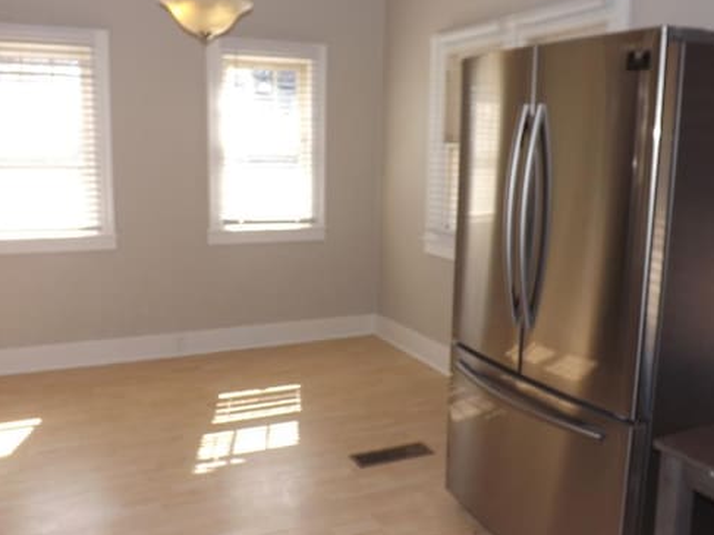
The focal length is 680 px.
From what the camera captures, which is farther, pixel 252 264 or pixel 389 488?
pixel 252 264

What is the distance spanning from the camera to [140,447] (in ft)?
11.1

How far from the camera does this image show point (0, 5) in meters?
4.10

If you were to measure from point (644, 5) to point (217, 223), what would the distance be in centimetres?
304

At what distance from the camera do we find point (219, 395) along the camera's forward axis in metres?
4.11

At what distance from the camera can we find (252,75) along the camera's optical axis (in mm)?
4780

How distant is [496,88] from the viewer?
2.40 meters

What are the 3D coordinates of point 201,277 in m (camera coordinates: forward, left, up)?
(4.88, 1.12, -0.07)

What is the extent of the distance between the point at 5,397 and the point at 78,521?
1.62 m

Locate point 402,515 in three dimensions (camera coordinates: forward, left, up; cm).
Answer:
(281, -19, -101)

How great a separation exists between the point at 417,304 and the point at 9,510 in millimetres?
2921

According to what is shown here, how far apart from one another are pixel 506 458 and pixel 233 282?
297 centimetres

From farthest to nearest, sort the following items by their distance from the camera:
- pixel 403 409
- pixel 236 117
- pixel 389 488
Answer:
pixel 236 117 > pixel 403 409 > pixel 389 488

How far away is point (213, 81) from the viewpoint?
464 cm

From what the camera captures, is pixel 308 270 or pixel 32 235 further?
pixel 308 270

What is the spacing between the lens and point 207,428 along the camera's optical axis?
3.62 metres

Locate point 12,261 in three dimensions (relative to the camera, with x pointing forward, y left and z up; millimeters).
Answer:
(4348, 2212, 38)

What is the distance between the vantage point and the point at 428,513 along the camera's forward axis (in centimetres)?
282

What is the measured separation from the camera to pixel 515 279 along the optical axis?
91.0 inches

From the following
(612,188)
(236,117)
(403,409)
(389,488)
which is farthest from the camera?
(236,117)

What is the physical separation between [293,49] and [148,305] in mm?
2082

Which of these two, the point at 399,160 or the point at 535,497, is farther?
the point at 399,160

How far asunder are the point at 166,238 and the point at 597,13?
306 centimetres
